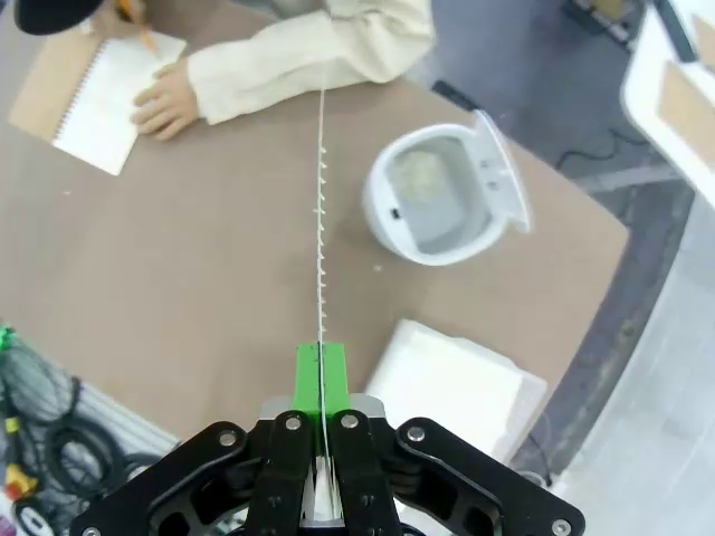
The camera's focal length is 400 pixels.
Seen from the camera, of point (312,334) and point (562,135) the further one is point (562,135).
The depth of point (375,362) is 0.535 metres.
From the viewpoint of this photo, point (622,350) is 1.530 metres away.
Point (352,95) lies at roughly 0.489 metres from the camera.
